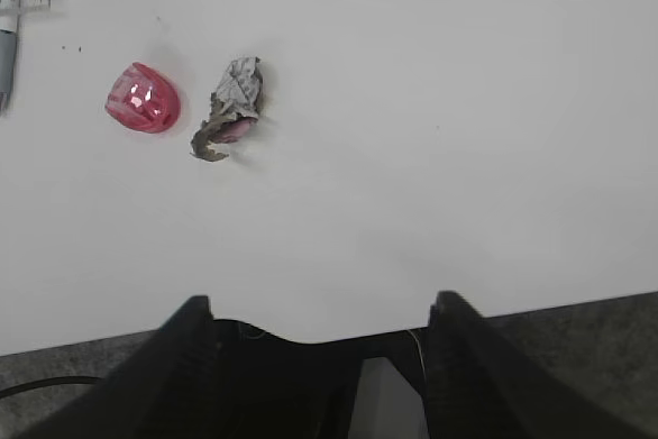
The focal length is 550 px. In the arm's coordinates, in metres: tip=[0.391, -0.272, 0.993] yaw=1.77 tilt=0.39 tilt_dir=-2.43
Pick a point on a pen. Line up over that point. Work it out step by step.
Pen: pixel (5, 38)
Where the gripper would land: (381, 206)
Offset right in the picture ~ -0.243 m
Offset up in the picture ~ 0.105 m
Picture right, in the arm's axes = (cos(yaw), sin(yaw)) = (cos(1.77), sin(1.77)) = (-0.198, 0.980)
Picture up, in the arm's axes = (-sin(yaw), cos(yaw)) = (-0.980, -0.198)
Move = offset right * picture right + offset up * picture up = -0.243 * (-0.198, 0.980) + 0.105 * (-0.980, -0.198) = (-0.055, -0.259) m
Target = tip + move = (0.391, -0.272) + (-0.055, -0.259) = (0.336, -0.531) m
Length of the move = sqrt((-0.055)**2 + (-0.259)**2) = 0.265 m
Lined up to begin with (within 0.02 m)? 0.265 >= 0.02, so no
